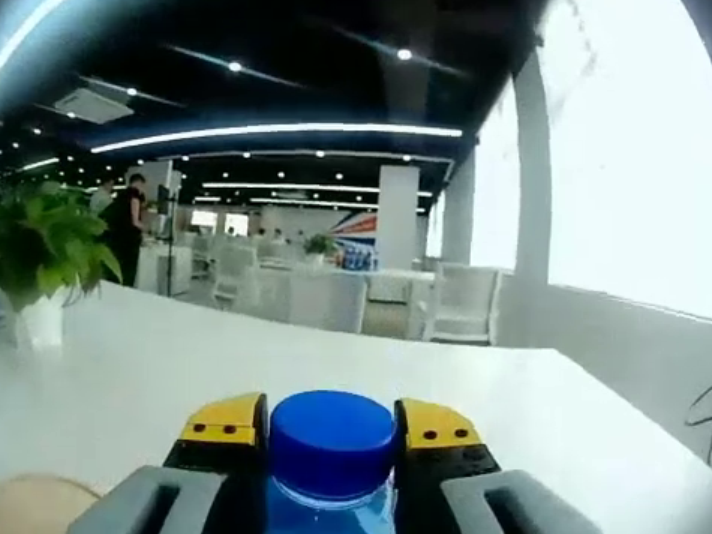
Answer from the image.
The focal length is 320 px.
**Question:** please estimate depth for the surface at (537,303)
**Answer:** ~174.5 cm

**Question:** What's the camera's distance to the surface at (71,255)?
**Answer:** ~37.9 cm

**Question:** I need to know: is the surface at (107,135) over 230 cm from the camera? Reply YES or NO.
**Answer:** YES

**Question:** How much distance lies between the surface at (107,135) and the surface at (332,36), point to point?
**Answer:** ~377.8 cm

